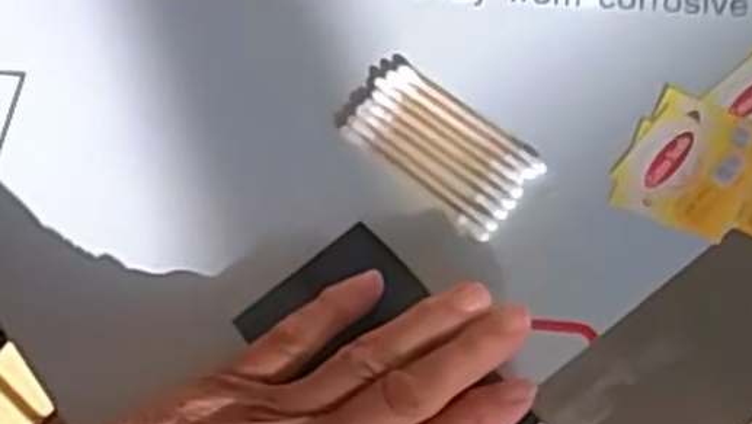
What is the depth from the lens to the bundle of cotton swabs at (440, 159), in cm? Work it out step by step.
Edges: (364, 84), (516, 208)
Actual size across the line of sight ≈ 7.5 cm
Apparent size = √((516 − 364)² + (208 − 84)²) = 196 px
Focal length ≈ 980 px
Depth = focal length × actual size ÷ apparent size = 980 × 7.5 ÷ 196 = 37.5 cm
